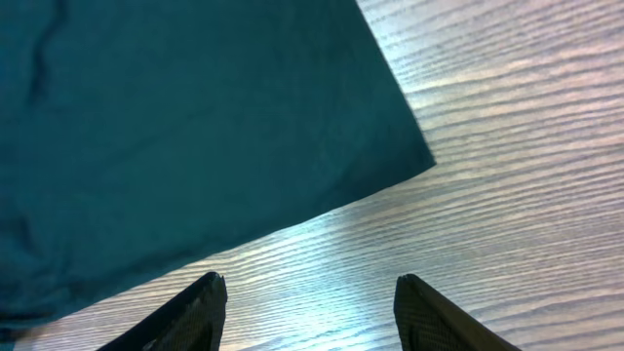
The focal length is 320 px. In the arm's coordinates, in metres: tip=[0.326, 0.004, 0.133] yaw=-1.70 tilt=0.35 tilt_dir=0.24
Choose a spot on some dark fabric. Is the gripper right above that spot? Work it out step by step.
Dark fabric: pixel (207, 121)
Going straight down, the gripper lands at: (335, 202)
Gap right in the picture ≈ -0.100 m
Gap up in the picture ≈ 0.061 m
Picture right, in the arm's axes = (cos(yaw), sin(yaw)) = (cos(-1.70), sin(-1.70)) = (-0.129, -0.992)
Picture up, in the arm's axes = (-sin(yaw), cos(yaw)) = (0.992, -0.129)
Move = gap right × picture right + gap up × picture up = -0.100 × (-0.129, -0.992) + 0.061 × (0.992, -0.129) = (0.073, 0.091) m
New position = tip + move = (0.326, 0.004) + (0.073, 0.091) = (0.399, 0.095) m
Length of the move = √(0.073² + 0.091²) = 0.117 m
Lined up (within 0.02 m)? 0.117 ≥ 0.02, so no
